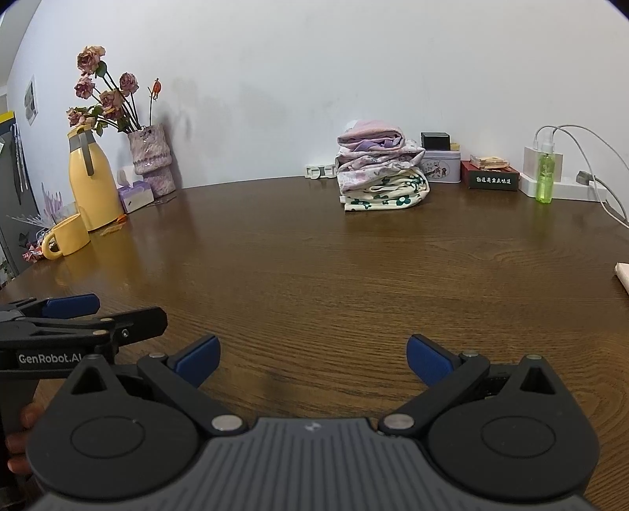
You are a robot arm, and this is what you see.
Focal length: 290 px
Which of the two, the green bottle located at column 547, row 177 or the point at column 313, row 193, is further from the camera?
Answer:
The point at column 313, row 193 is further away.
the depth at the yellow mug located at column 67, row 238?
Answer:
The yellow mug located at column 67, row 238 sits about 53.1 cm away.
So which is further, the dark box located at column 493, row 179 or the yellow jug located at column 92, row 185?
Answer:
I think the yellow jug.
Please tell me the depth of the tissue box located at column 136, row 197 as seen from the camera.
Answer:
Roughly 76.0 cm.
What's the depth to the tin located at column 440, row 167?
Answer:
Maybe 51.7 cm.
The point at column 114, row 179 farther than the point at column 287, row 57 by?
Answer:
It's 18.5 cm farther away.
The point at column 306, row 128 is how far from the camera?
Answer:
Estimated at 66.6 cm.
